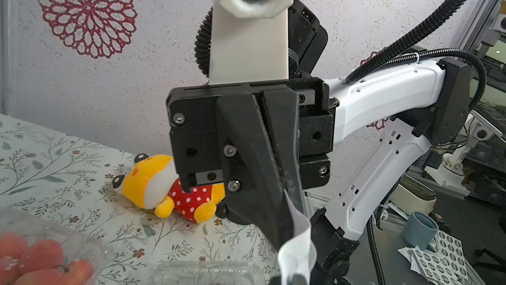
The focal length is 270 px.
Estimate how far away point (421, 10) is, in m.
0.63
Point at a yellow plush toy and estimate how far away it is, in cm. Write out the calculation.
Pixel: (150, 185)
Edges: (132, 169), (214, 213)
Size in the image = sqrt((214 - 132)**2 + (213 - 169)**2) = 93 px
Actual size ~ 17.3 cm
Depth = focal length * actual size / size in the image = 270 * 17.3 / 93 = 50.2 cm
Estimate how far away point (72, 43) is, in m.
0.63
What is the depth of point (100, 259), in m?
0.36
